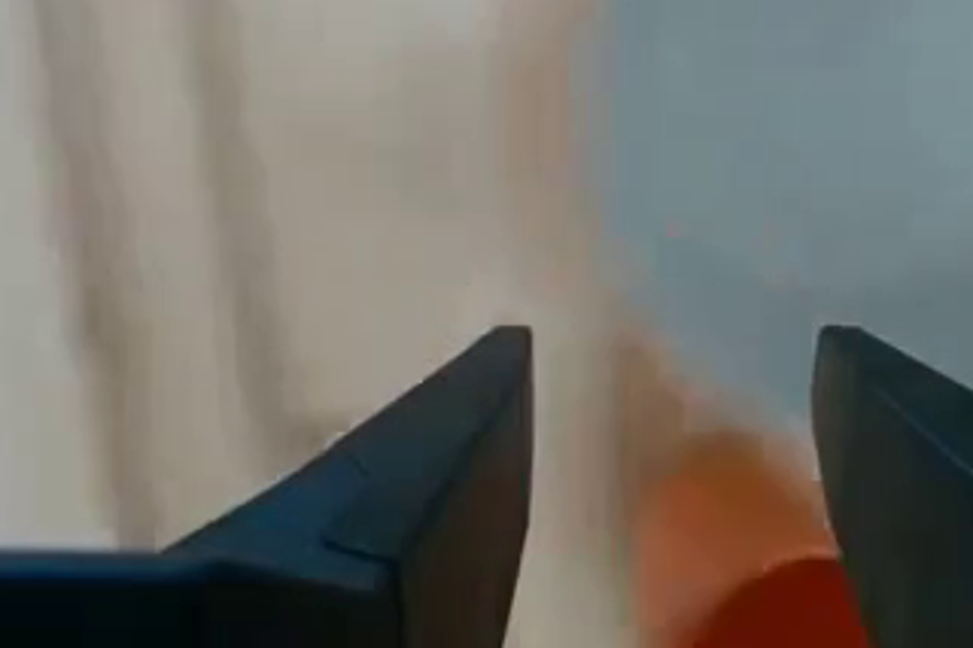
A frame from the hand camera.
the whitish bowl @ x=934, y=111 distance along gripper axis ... 7.4 inches
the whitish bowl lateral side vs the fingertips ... Right
